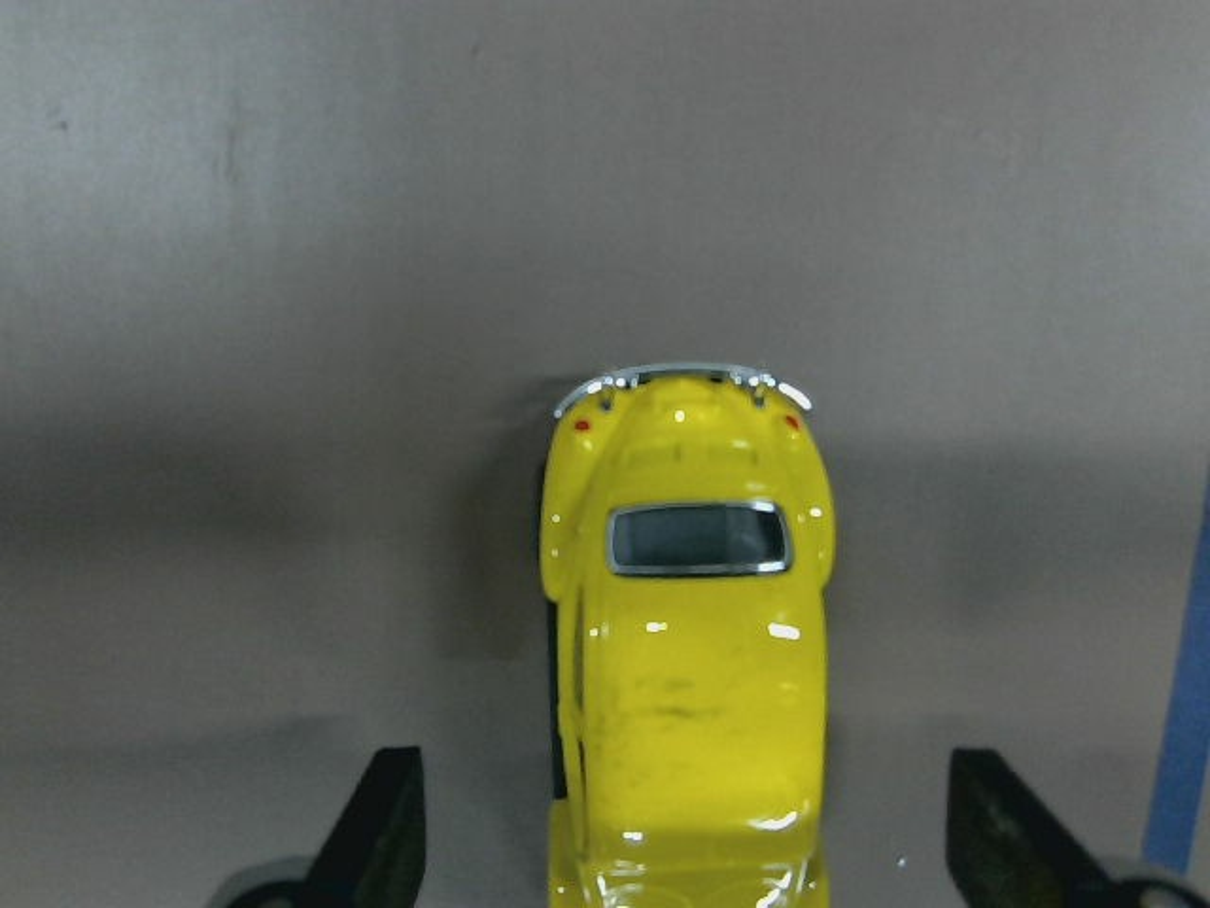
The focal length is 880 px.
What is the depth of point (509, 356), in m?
0.15
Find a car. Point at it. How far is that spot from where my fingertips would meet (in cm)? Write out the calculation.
Where the fingertips would meet: pixel (678, 772), depth ~ 16.0 cm
Car: pixel (687, 534), depth ~ 12.9 cm
Forward = object depth - fingertip depth = 12.9 - 16.0 = -3.1 cm
Right of the fingertips ~ -0.1 cm
Down from the fingertips ~ -4.6 cm
Straight-line distance = sqrt(forward**2 + right**2 + down**2) = sqrt((-3.1)**2 + (-0.1)**2 + (-4.6)**2) = 5.5 cm
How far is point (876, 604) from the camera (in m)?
0.16
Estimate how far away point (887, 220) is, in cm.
14.9
